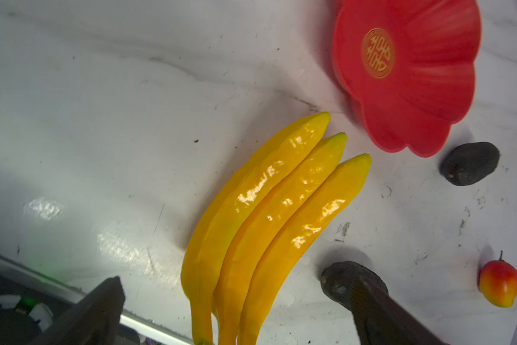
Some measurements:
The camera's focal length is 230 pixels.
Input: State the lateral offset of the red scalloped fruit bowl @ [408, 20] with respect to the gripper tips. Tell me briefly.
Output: 23.7 cm right.
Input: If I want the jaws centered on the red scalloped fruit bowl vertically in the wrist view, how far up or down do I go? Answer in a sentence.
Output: I'd say 10.7 cm up.
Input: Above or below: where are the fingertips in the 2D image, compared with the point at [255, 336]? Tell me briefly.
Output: The fingertips appear above the point at [255, 336] in the 2D image.
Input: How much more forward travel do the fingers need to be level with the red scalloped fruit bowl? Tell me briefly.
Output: Close to 30.0 cm.
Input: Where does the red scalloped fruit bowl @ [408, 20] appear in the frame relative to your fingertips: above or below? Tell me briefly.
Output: The red scalloped fruit bowl @ [408, 20] appears above the fingertips in the frame.
